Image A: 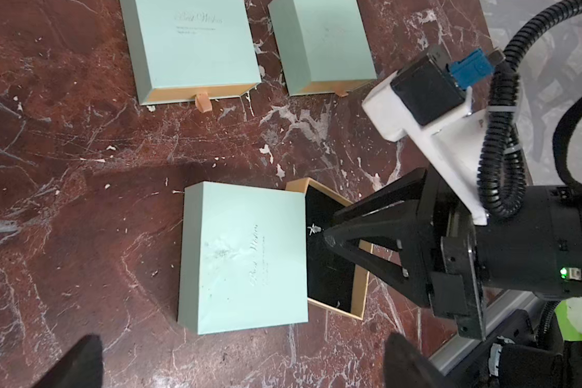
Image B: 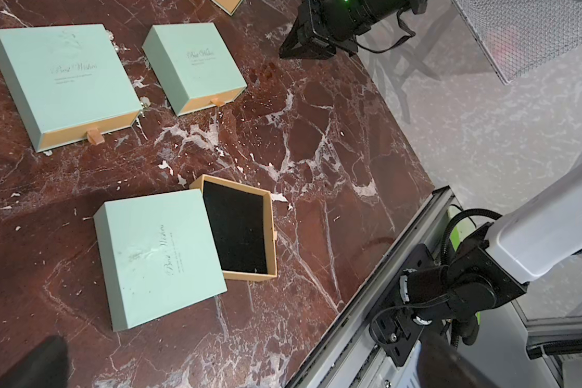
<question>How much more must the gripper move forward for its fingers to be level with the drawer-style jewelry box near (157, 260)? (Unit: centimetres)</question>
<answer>about 15.8 centimetres</answer>
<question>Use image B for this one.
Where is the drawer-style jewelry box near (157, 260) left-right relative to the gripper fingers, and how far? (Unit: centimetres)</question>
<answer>left: 7.0 centimetres</answer>
